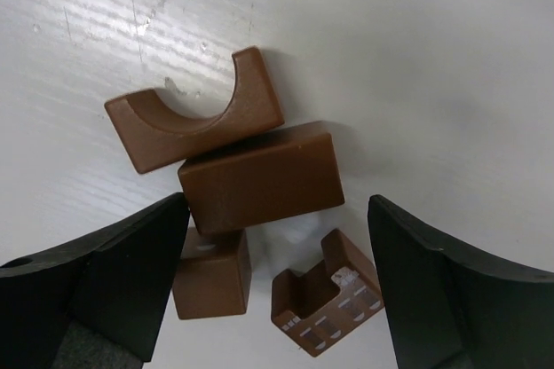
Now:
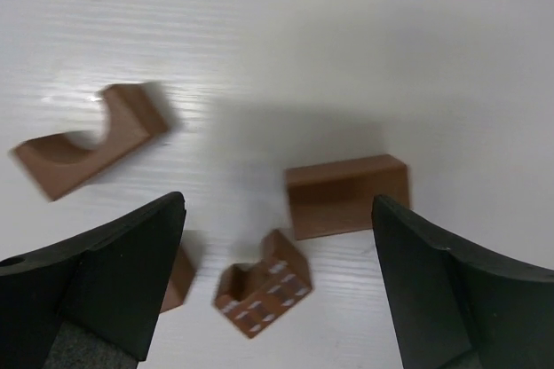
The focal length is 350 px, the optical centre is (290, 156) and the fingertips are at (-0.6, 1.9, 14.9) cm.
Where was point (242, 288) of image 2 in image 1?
[304, 300]
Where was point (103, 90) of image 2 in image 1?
[237, 52]
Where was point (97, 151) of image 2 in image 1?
[207, 123]
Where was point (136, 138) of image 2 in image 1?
[260, 119]
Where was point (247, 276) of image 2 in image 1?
[304, 284]
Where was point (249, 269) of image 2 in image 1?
[304, 274]
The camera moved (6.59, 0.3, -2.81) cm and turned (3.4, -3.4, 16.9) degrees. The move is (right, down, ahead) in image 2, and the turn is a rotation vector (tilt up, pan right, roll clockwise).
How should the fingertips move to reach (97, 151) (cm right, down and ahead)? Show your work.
Same point in image 1: (207, 123)
Lens distortion: small
With the camera's turn undone = (207, 123) rotated by (-3.4, 3.4, -16.9) degrees = (226, 166)
Parallax in x = 226 − 97 = 129 px
Pixels from centre = 226 − 290 = -64 px
Depth = (focal length × move right − pixels from centre × move ahead) ÷ parallax = (350 × 6.59 − (-64) × (-2.81)) ÷ 129 = (2306.5 − 179.84) ÷ 129 = 2126.66 ÷ 129 = 16.5 cm
Right of the camera = (x − centre x) × depth ÷ focal length = (97 − 290) × 16.5 ÷ 350 = -9.1 cm
Down from the camera = (y − centre y) × depth ÷ focal length = (151 − 156) × 16.5 ÷ 350 = -0.2 cm
Offset = (right, down, depth) − fingertips = (-9.1, -0.2, 16.5) − (-0.6, 1.9, 14.9) = (-8.5, -2.1, 1.6) cm
Would closing now pinch that exact spot? no
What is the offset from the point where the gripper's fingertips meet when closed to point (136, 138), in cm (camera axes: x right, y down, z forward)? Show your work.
Same point in image 1: (260, 119)
Lens distortion: small
With the camera's turn undone = (260, 119) rotated by (-3.4, 3.4, -16.9) degrees = (274, 147)
Parallax in x = 274 − 136 = 138 px
Pixels from centre = 274 − 290 = -16 px
Depth = (focal length × move right − pixels from centre × move ahead) ÷ parallax = (350 × 6.59 − (-16) × (-2.81)) ÷ 138 = (2306.5 − 44.96) ÷ 138 = 2261.54 ÷ 138 = 16.4 cm
Right of the camera = (x − centre x) × depth ÷ focal length = (136 − 290) × 16.4 ÷ 350 = -7.2 cm
Down from the camera = (y − centre y) × depth ÷ focal length = (138 − 156) × 16.4 ÷ 350 = -0.8 cm
Offset = (right, down, depth) − fingertips = (-7.2, -0.8, 16.4) − (-0.6, 1.9, 14.9) = (-6.6, -2.7, 1.5) cm
Would closing now pinch that exact spot? no
